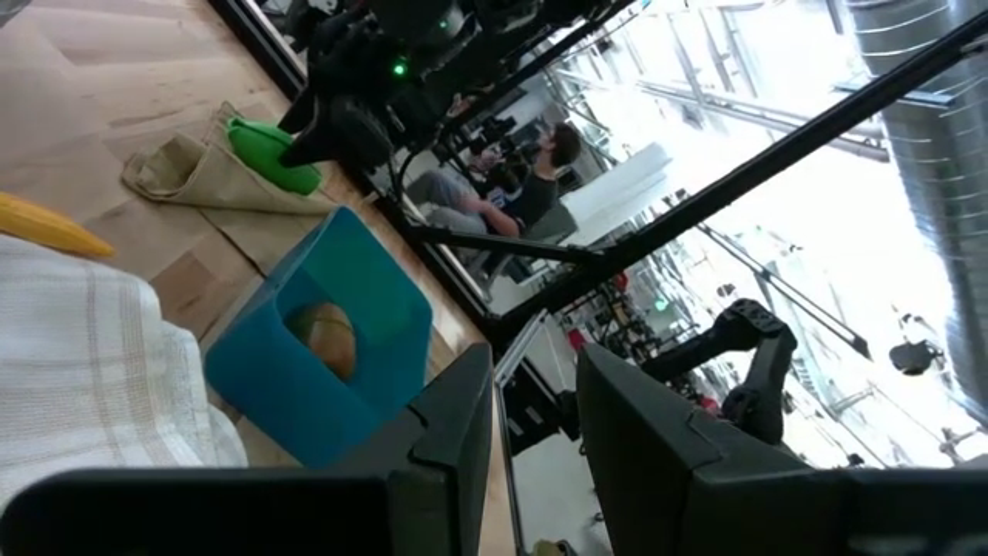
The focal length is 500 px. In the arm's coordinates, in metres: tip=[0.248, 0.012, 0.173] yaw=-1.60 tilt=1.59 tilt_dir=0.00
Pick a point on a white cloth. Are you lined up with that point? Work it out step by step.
White cloth: pixel (104, 406)
Spot straight below the gripper: below the picture
Error right in the picture ≈ -0.048 m
Error up in the picture ≈ 0.076 m
Picture right, in the arm's axes = (cos(yaw), sin(yaw)) = (cos(-1.60), sin(-1.60)) = (-0.029, -1.000)
Picture up, in the arm's axes = (-sin(yaw), cos(yaw)) = (1.000, -0.029)
Move = error right · picture right + error up · picture up = -0.048 · (-0.029, -1.000) + 0.076 · (1.000, -0.029) = (0.077, 0.046) m
Goal = tip + move = (0.248, 0.012) + (0.077, 0.046) = (0.325, 0.058) m
Distance to move = √(0.077² + 0.046²) = 0.090 m
Lined up (within 0.02 m)? 0.090 ≥ 0.02, so no
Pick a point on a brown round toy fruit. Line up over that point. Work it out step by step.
Brown round toy fruit: pixel (320, 326)
Spot straight below the gripper: below the picture
Error right in the picture ≈ -0.009 m
Error up in the picture ≈ 0.208 m
Picture right, in the arm's axes = (cos(yaw), sin(yaw)) = (cos(-1.60), sin(-1.60)) = (-0.029, -1.000)
Picture up, in the arm's axes = (-sin(yaw), cos(yaw)) = (1.000, -0.029)
Move = error right · picture right + error up · picture up = -0.009 · (-0.029, -1.000) + 0.208 · (1.000, -0.029) = (0.208, 0.003) m
Goal = tip + move = (0.248, 0.012) + (0.208, 0.003) = (0.456, 0.015) m
Distance to move = √(0.208² + 0.003²) = 0.208 m
Already lined up (within 0.02 m)? 0.208 ≥ 0.02, so no
